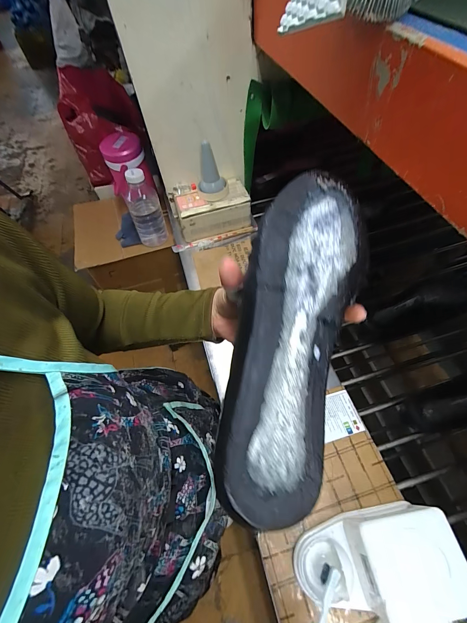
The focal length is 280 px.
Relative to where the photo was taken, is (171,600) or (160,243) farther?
(160,243)

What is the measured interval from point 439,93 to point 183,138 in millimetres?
578

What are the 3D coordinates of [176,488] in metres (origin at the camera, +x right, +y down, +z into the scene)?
(-0.066, 0.205, 0.327)

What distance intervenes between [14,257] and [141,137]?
1.011 meters

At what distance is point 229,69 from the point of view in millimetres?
573

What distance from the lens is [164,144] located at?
702 mm

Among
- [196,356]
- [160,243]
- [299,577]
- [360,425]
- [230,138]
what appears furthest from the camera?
[196,356]

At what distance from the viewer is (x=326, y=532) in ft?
1.328

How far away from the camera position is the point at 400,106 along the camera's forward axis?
0.287 meters

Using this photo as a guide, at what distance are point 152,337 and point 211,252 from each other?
1.549 feet

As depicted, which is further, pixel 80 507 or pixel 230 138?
pixel 230 138

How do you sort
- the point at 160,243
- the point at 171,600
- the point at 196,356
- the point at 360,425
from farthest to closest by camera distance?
1. the point at 196,356
2. the point at 160,243
3. the point at 360,425
4. the point at 171,600

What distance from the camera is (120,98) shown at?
3.236ft

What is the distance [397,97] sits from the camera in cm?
28.5

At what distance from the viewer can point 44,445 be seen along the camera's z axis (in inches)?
6.91

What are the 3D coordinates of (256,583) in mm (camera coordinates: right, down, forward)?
(81, 948, 986)

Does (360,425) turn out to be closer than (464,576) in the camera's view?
No

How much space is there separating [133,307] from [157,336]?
0.175 feet

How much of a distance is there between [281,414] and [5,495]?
15.8 centimetres

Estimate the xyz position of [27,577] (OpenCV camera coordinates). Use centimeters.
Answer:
(-11.1, 14.4, 15.3)

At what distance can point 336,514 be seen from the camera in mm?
434

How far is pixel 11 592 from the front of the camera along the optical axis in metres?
0.147

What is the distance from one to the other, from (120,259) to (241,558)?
1.158 meters
